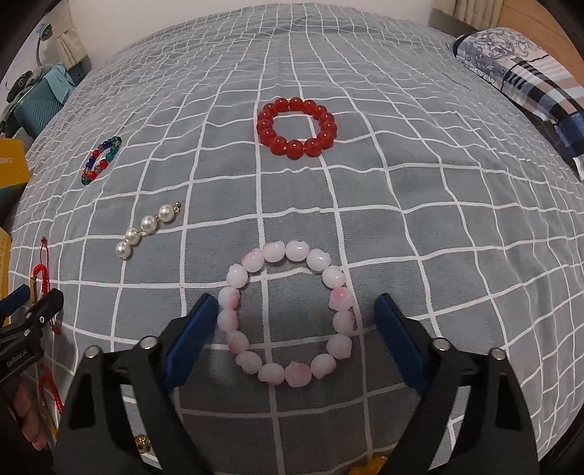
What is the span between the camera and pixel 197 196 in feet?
0.458

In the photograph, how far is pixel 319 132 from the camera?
0.169 metres

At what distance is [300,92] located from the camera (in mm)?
210

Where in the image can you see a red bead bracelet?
(296,128)

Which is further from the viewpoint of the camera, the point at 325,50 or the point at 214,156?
the point at 325,50

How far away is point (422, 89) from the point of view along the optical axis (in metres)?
0.241

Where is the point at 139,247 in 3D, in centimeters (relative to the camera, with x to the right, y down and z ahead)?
(-10.6, 0.6, 12.3)

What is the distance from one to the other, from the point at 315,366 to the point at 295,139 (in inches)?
6.21

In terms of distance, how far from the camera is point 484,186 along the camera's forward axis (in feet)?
0.469

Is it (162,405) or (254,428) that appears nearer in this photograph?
(162,405)

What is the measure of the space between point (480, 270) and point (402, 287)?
2.60 inches

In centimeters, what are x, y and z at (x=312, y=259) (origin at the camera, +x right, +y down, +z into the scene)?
(0.7, 1.1, 11.7)

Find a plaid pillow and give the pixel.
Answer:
(529, 73)

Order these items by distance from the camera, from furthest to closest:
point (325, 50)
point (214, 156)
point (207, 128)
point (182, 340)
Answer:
point (325, 50) → point (207, 128) → point (214, 156) → point (182, 340)

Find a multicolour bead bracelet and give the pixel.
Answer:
(100,161)

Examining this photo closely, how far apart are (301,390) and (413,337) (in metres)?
0.057

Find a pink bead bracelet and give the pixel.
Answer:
(288, 314)

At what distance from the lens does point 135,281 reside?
11.2cm

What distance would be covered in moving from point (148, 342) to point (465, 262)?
0.173 m

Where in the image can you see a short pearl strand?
(148, 230)

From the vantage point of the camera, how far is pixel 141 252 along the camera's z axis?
0.122m

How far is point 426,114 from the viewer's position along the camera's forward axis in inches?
7.81
